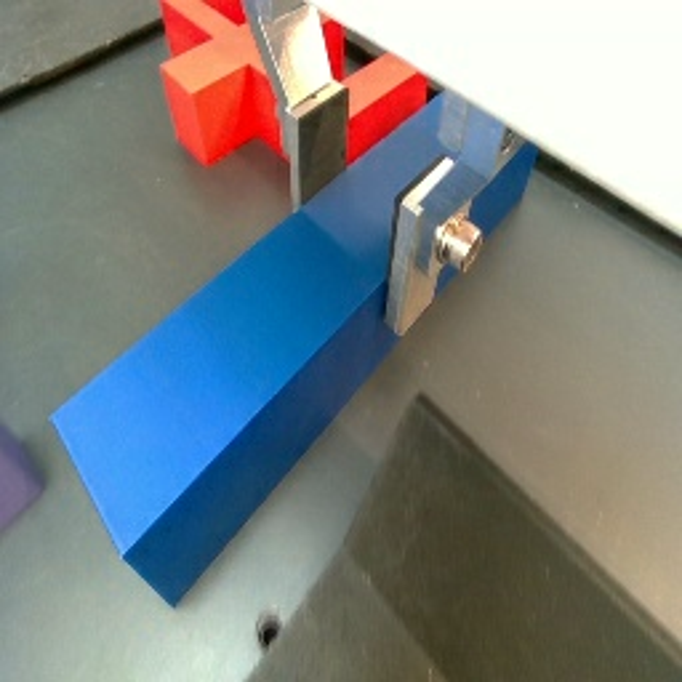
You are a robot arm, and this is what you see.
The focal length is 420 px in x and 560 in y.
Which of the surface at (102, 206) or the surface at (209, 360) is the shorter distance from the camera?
I'd say the surface at (209, 360).

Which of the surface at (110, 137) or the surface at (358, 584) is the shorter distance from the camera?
I'd say the surface at (358, 584).

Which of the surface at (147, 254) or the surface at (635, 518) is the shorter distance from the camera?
I'd say the surface at (635, 518).

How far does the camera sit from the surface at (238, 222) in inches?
7.7 in.

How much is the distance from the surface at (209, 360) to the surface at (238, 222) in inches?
The distance is about 3.2 in.

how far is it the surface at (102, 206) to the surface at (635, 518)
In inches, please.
It's about 9.3 in.

